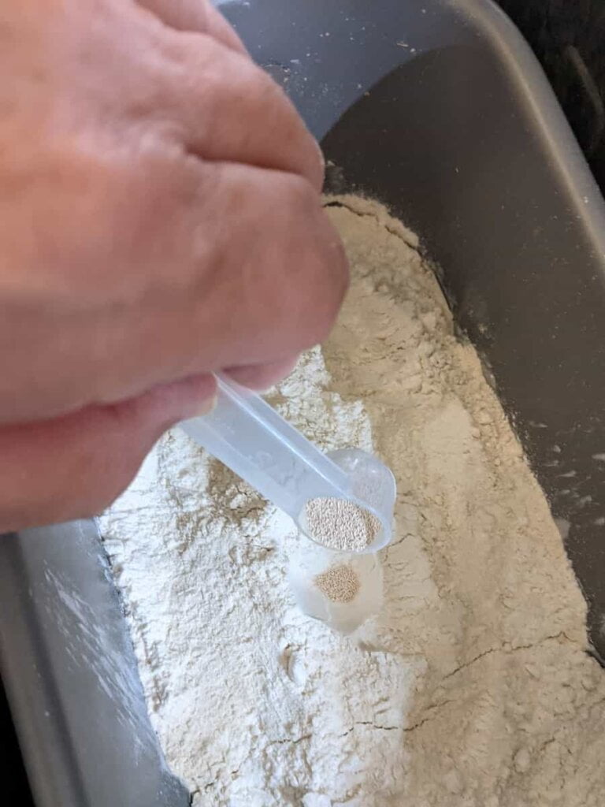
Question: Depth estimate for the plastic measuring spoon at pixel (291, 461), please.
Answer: Approx. 322 mm.

